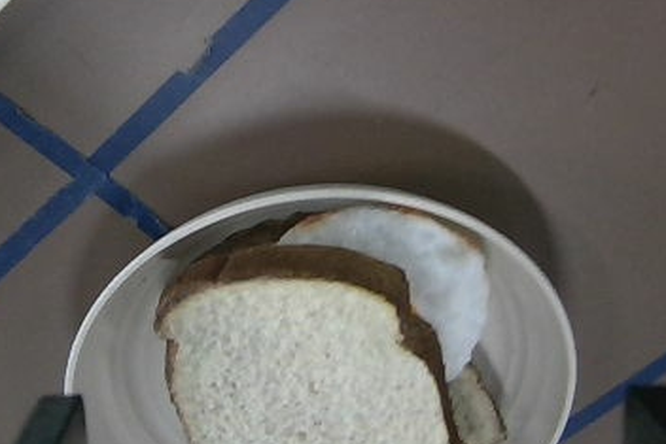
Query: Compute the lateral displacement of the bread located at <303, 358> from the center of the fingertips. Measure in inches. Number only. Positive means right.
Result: -0.2
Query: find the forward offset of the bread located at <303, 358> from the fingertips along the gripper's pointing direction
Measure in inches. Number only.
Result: 5.5
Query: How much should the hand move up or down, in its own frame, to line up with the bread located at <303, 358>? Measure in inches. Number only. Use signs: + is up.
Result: -2.0
